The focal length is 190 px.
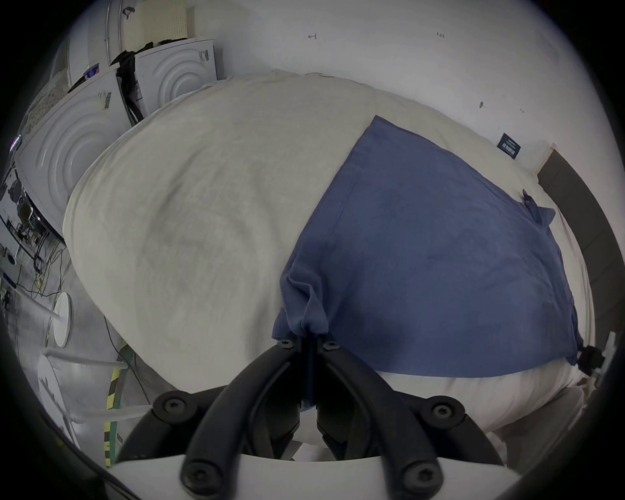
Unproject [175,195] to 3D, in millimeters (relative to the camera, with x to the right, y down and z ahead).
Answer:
(-156, -64, 168)

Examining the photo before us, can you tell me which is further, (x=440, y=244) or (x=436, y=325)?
(x=440, y=244)

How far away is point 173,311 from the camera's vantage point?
111 millimetres

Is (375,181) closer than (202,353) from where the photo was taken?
No

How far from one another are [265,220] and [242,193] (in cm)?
4.6

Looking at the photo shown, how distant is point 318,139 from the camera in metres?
0.237

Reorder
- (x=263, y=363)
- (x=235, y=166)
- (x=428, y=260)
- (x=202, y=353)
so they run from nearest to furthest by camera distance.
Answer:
(x=263, y=363) → (x=202, y=353) → (x=428, y=260) → (x=235, y=166)

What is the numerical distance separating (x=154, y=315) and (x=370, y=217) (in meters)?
0.206

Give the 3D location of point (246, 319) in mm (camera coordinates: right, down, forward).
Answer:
(-45, 46, 115)

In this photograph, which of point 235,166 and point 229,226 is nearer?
point 229,226

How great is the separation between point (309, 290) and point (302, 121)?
291 millimetres

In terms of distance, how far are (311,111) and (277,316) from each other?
36.7 cm

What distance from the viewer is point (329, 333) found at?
0.341 ft

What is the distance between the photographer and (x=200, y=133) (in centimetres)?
24.5

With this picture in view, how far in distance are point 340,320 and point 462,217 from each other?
199 mm

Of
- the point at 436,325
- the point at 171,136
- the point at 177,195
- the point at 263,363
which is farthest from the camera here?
the point at 171,136

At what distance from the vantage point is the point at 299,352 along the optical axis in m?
0.083

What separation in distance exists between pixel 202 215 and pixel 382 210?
17.4 cm

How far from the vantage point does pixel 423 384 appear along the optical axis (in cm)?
10.1

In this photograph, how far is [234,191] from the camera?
0.174m

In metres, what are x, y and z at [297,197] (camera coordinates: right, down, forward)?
(-0.015, -0.052, 0.174)

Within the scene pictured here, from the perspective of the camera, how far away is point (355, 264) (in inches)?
5.58

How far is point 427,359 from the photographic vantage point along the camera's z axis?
0.363ft
